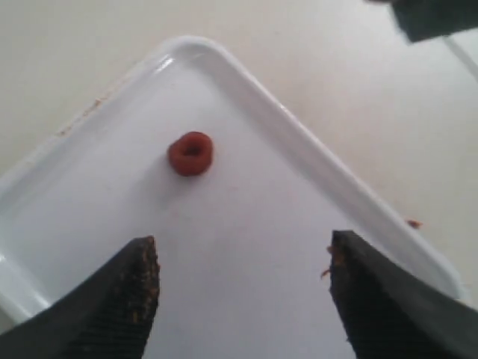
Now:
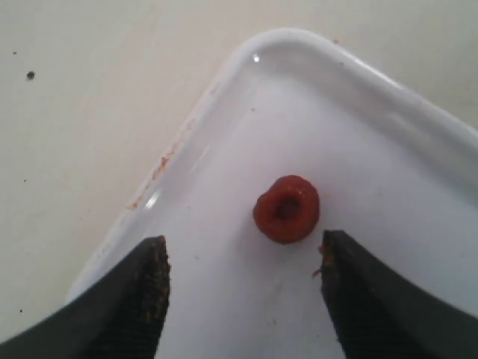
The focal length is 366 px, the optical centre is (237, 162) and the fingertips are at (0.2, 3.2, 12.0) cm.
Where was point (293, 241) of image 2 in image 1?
[194, 173]
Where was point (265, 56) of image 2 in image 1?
[187, 51]
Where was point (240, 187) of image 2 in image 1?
[154, 137]
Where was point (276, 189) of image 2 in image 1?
[187, 137]
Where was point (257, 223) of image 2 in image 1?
[169, 157]
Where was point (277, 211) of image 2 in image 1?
[186, 150]
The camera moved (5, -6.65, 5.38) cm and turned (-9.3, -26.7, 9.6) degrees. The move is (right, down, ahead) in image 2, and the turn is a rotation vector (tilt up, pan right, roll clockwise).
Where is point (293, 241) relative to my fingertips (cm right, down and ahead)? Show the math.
Match in image 1: (194, 173)
Lens distortion: small
Without the rotation = (194, 173) rotated by (9.3, 26.7, -9.6) degrees = (367, 104)
Parallax in y = 104 - 241 = -137 px
Pixels from centre = 104 - 162 = -58 px
Depth = (focal length * move down - pixels from centre * move ahead) / parallax = (366 * (-6.65) - (-58) * 5.38) / (-137) = (-2433.9 - (-312.04)) / (-137) = -2121.86 / (-137) = 15.5 cm
Right of the camera = (x - centre x) * depth / focal length = (293 - 237) * 15.5 / 366 = 2.4 cm
Down from the camera = (y - centre y) * depth / focal length = (241 - 162) * 15.5 / 366 = 3.3 cm
From the fingertips = (right, down, depth) - fingertips = (2.4, 3.3, 15.5) - (0.2, 3.2, 12.0) = (2.2, 0.1, 3.5) cm
Between the fingers? no
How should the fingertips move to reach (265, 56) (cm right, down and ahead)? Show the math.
Match in image 1: (187, 51)
Lens distortion: small
Without the rotation = (187, 51) rotated by (9.3, 26.7, -9.6) degrees = (339, -28)
Parallax in y = -28 - 56 = -84 px
Pixels from centre = -28 - 162 = -190 px
Depth = (focal length * move down - pixels from centre * move ahead) / parallax = (366 * (-6.65) - (-190) * 5.38) / (-84) = (-2433.9 - (-1022.2)) / (-84) = -1411.7 / (-84) = 16.8 cm
Right of the camera = (x - centre x) * depth / focal length = (265 - 237) * 16.8 / 366 = 1.3 cm
Down from the camera = (y - centre y) * depth / focal length = (56 - 162) * 16.8 / 366 = -4.9 cm
From the fingertips = (right, down, depth) - fingertips = (1.3, -4.9, 16.8) - (0.2, 3.2, 12.0) = (1.1, -8.1, 4.8) cm
Between the fingers? no
